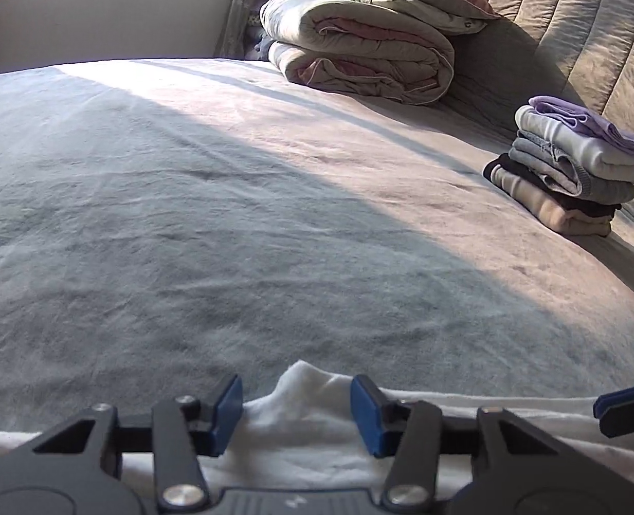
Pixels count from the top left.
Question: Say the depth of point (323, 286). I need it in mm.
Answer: 245

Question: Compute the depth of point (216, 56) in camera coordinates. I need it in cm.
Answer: 213.6

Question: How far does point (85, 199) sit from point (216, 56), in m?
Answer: 2.265

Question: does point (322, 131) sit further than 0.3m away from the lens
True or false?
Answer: True.

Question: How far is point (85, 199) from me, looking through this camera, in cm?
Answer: 27.8

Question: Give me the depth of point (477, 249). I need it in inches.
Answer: 13.7

